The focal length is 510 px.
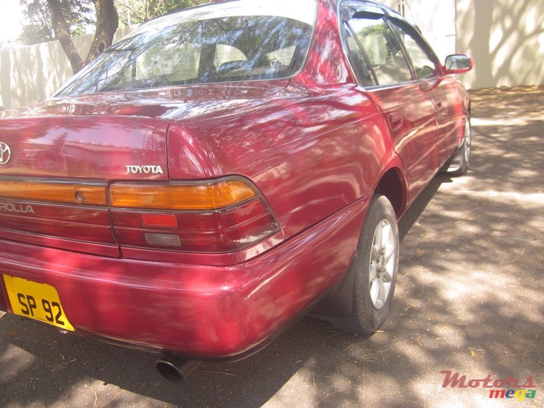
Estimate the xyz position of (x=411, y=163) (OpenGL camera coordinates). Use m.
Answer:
(0.82, 0.24, -2.99)

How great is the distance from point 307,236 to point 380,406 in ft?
2.57

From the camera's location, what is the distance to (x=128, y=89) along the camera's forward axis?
8.33 ft

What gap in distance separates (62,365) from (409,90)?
2.49 m

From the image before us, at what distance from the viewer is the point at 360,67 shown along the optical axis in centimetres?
273

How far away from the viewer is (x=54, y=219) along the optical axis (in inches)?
74.9

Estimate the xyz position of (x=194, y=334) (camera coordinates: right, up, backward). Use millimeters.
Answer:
(-252, -423, -1645)

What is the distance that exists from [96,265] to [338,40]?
1.61m

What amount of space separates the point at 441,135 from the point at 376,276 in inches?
63.2

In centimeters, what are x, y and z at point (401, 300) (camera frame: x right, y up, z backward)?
(74, -55, -292)

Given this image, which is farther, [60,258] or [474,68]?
[474,68]

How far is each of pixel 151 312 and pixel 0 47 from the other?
5911 cm

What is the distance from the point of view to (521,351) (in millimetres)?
2361

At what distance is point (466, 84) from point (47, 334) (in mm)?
11111

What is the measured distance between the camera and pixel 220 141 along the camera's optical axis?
5.46ft

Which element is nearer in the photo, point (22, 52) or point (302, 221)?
point (302, 221)

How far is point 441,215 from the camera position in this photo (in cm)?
421

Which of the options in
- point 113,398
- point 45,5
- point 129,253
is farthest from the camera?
point 45,5

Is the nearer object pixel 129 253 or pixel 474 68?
pixel 129 253

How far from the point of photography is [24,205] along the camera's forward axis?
6.48ft

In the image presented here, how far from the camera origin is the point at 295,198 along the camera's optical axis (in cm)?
187

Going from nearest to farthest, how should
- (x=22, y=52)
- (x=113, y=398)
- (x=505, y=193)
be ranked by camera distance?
(x=113, y=398) < (x=505, y=193) < (x=22, y=52)

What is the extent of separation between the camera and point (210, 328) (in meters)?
1.62
